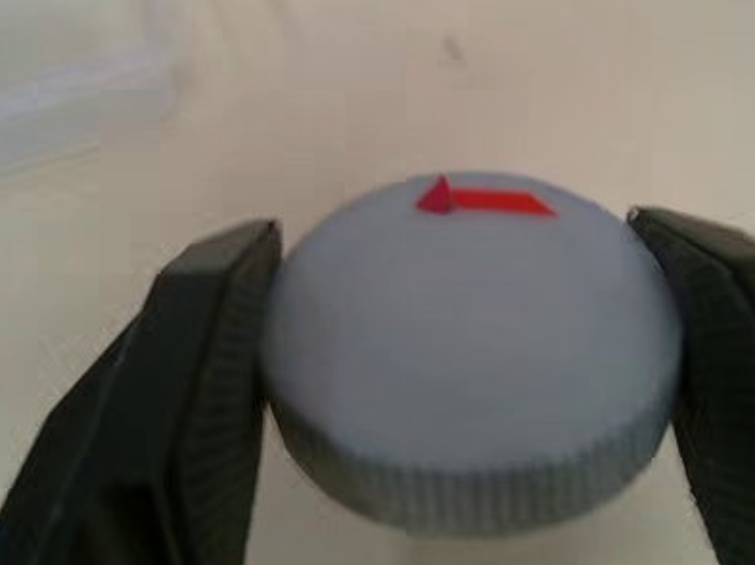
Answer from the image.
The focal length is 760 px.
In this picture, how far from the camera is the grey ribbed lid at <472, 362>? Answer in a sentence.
I'd say 7.6 centimeters.
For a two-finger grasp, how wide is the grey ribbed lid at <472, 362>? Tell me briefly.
4.5 centimeters, roughly.
